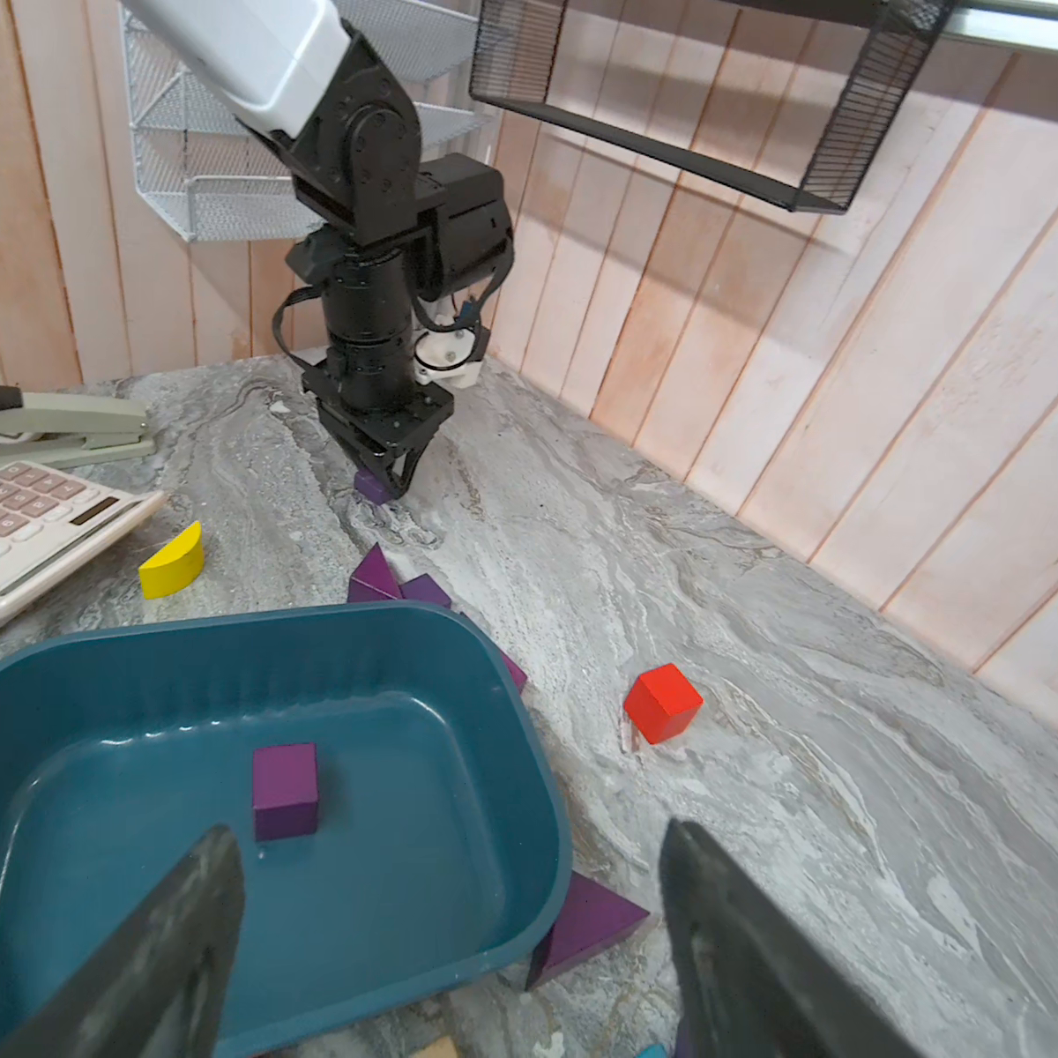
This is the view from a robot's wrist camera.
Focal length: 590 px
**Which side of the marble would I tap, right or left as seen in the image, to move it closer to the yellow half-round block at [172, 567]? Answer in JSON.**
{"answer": "right"}

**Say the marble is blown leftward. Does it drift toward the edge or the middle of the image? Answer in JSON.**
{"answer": "the middle"}

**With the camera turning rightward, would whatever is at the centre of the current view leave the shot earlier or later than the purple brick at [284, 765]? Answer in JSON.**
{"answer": "later"}

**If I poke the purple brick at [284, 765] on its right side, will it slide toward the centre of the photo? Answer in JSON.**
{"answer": "no"}

